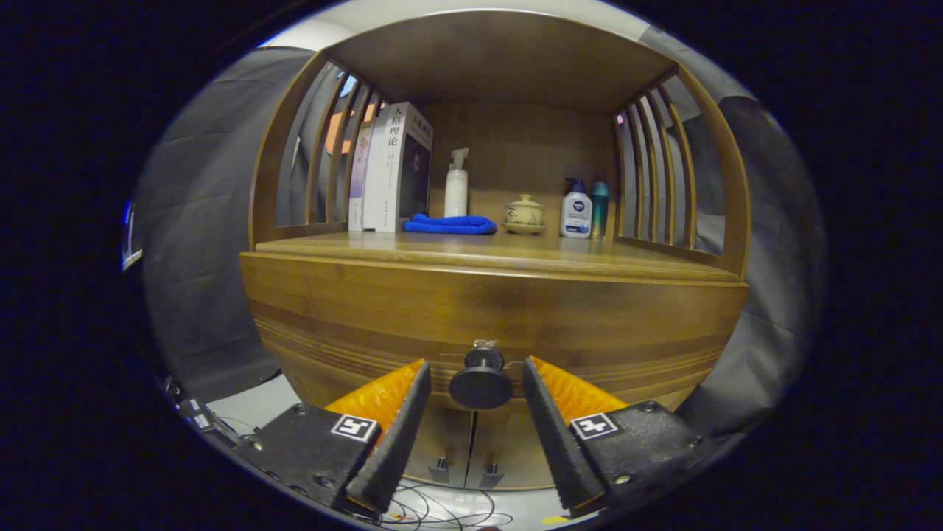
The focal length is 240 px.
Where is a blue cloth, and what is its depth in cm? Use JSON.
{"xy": [463, 223], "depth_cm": 35.9}
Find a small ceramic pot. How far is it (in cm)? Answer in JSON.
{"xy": [521, 211], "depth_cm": 40.4}
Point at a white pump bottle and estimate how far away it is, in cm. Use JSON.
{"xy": [457, 179], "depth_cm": 43.1}
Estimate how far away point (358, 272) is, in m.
0.16
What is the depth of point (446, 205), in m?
0.44
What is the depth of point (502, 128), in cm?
43.7
